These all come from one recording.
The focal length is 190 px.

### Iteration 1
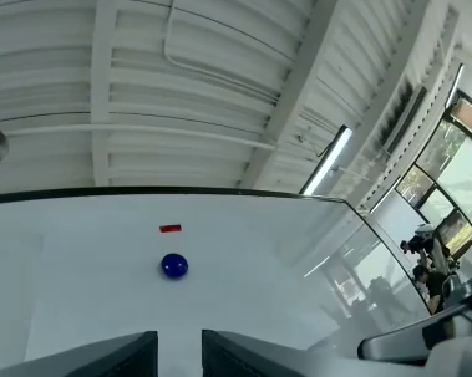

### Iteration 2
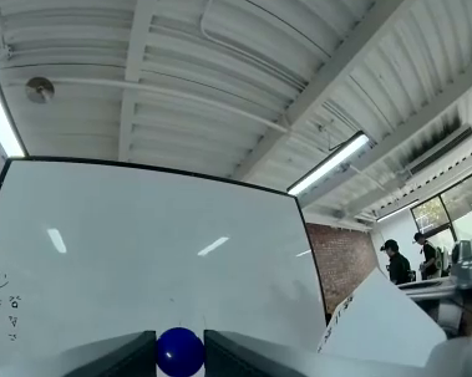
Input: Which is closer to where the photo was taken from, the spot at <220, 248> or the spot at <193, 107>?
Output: the spot at <220, 248>
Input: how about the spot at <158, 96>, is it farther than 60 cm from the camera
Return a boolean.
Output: true
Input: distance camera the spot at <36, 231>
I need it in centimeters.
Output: 27.5 cm
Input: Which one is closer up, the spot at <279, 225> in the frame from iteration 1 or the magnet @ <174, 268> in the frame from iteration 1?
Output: the magnet @ <174, 268> in the frame from iteration 1
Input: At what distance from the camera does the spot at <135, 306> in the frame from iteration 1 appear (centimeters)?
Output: 12.1 cm
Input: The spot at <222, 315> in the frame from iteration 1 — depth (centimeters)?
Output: 15.4 cm
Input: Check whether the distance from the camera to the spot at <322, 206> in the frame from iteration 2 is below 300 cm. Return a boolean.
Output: false
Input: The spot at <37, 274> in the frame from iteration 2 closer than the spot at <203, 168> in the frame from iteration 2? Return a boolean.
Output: true
